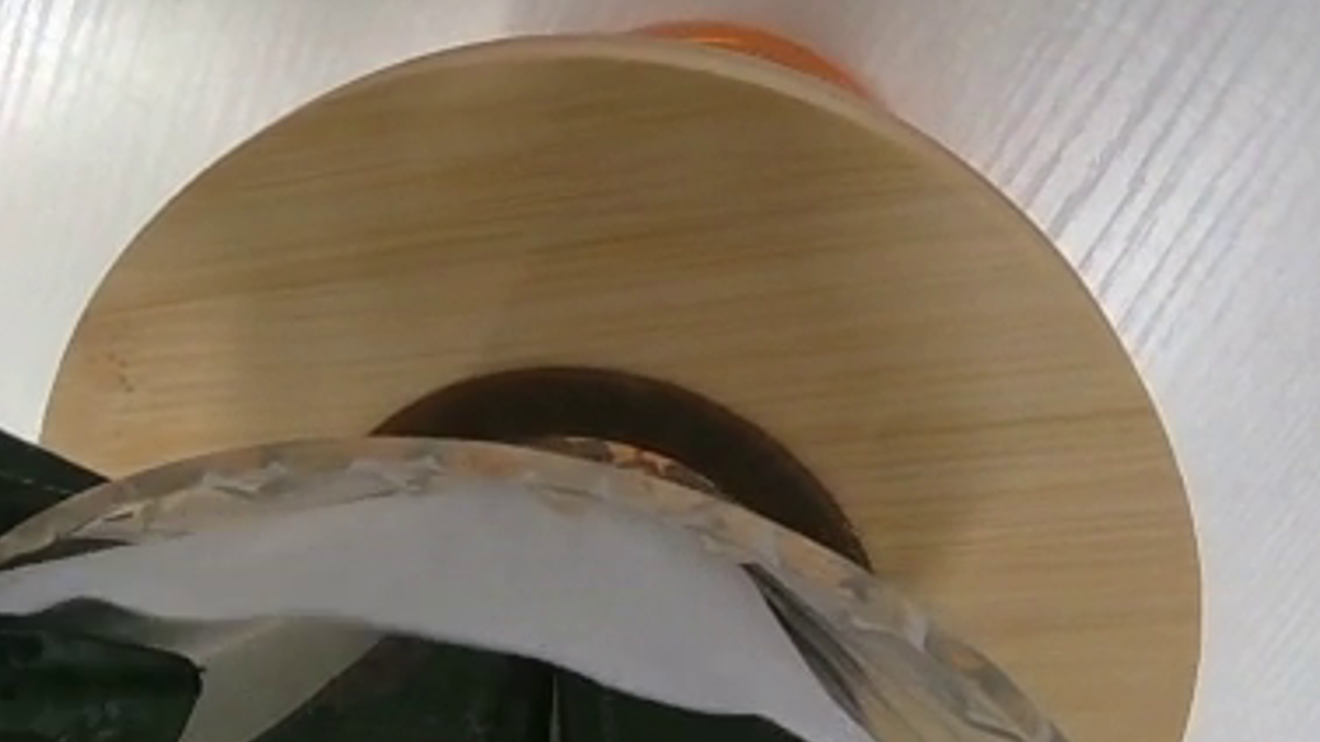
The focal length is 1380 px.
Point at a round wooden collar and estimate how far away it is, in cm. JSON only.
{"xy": [695, 218], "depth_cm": 12.4}
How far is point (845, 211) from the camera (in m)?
0.122
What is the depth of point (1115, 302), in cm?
26.0
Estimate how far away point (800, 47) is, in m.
0.253
